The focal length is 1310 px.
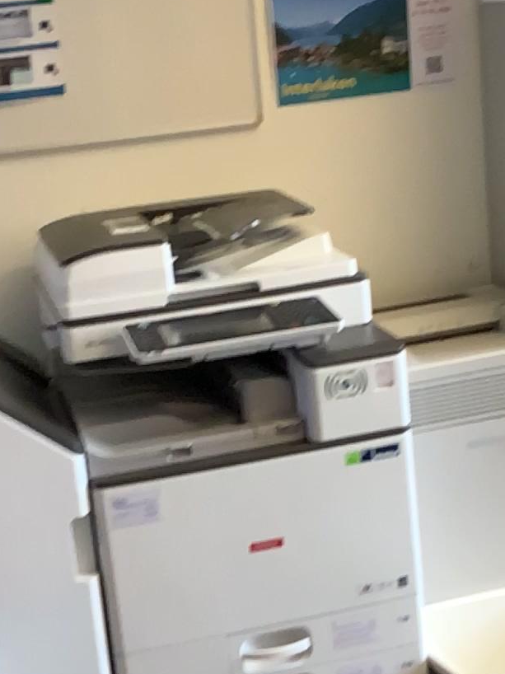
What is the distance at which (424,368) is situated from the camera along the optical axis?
8.17ft

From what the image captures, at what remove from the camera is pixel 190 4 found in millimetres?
2767

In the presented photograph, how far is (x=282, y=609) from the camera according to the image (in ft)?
7.79

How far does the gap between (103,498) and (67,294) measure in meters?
0.38

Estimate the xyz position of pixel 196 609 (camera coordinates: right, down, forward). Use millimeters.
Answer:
(-100, 483, 2328)

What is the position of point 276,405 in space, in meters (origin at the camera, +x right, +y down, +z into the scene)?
(0.04, 0.12, 2.36)

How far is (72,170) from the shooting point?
9.16ft

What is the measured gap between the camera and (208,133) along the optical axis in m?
2.85

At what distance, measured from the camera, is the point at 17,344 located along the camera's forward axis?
2726 millimetres

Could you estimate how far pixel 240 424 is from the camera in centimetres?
237

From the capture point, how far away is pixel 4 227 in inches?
110

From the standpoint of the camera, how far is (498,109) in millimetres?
2853

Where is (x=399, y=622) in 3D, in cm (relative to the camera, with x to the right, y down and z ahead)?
(27, 53, 245)
